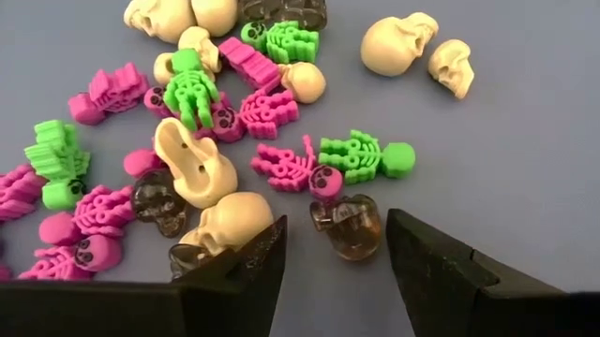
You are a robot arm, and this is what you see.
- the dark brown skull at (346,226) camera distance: 9.9 centimeters.
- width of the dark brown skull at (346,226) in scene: 1.9 centimeters.
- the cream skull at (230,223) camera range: 9.6 centimeters.
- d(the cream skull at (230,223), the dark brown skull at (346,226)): 3.7 centimeters.
